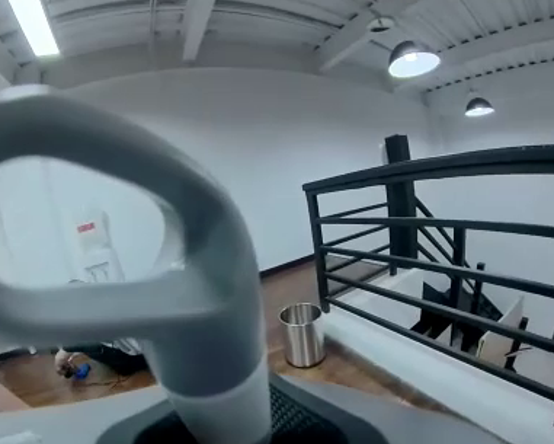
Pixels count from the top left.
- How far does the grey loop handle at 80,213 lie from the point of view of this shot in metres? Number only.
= 1.63
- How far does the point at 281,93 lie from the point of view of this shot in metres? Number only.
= 2.72
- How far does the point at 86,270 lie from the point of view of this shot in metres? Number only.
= 1.56
